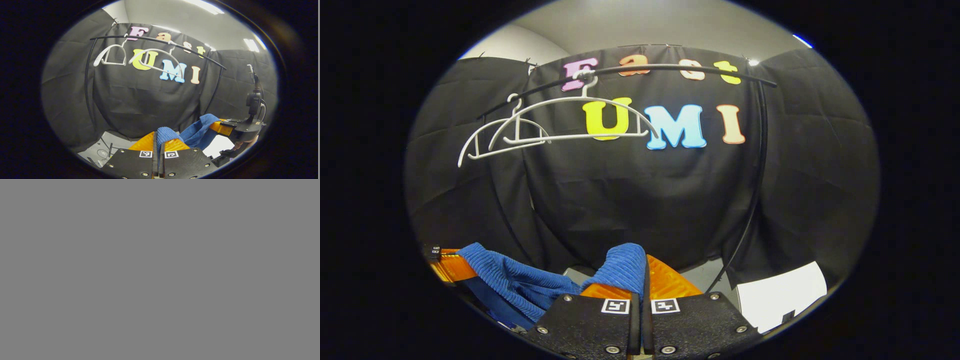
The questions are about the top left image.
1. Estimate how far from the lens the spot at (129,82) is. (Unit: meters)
Its depth is about 0.905 meters.
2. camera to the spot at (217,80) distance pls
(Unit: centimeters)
I'd estimate 101.5 centimeters.
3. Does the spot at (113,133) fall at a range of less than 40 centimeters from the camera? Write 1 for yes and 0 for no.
0
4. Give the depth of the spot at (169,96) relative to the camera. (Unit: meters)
Roughly 1.073 meters.
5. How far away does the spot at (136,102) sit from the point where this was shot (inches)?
The depth is 37.4 inches.
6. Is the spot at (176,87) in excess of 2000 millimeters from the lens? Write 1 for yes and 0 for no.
0
